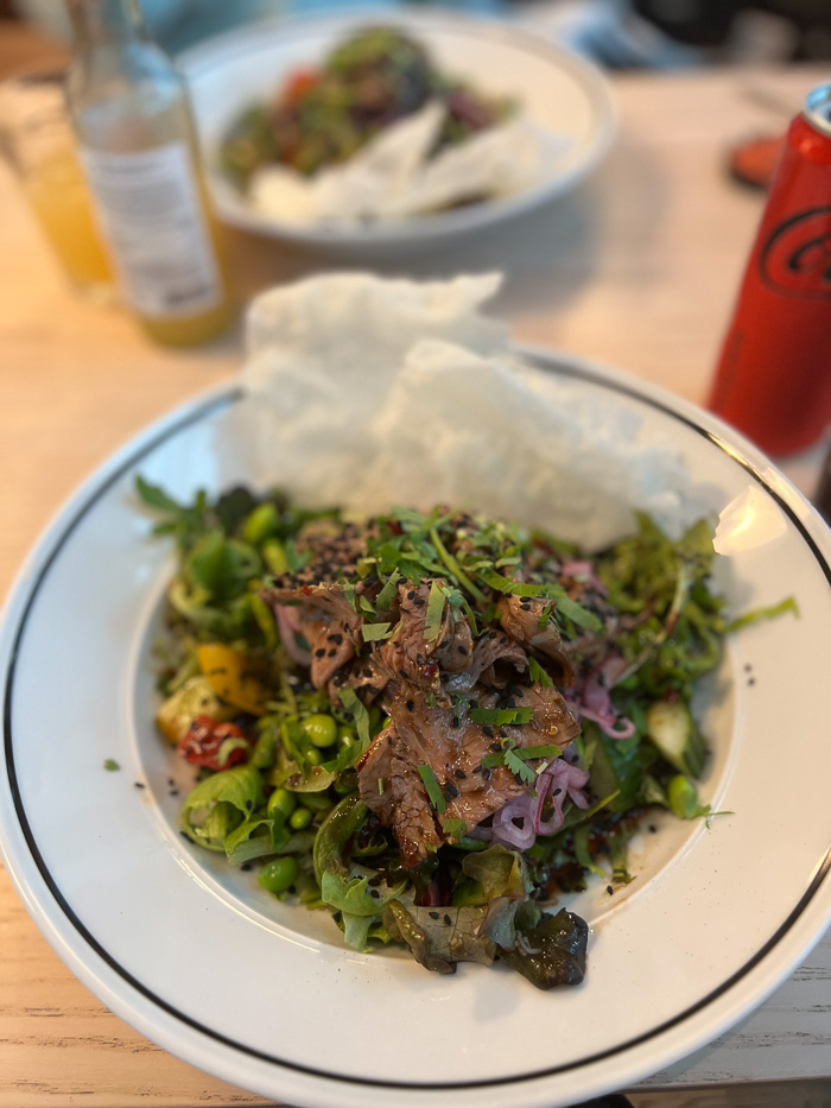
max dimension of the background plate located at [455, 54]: 28cm
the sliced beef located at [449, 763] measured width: 5cm
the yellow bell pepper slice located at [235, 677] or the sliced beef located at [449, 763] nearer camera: the sliced beef
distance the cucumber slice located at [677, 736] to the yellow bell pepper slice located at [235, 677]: 16cm
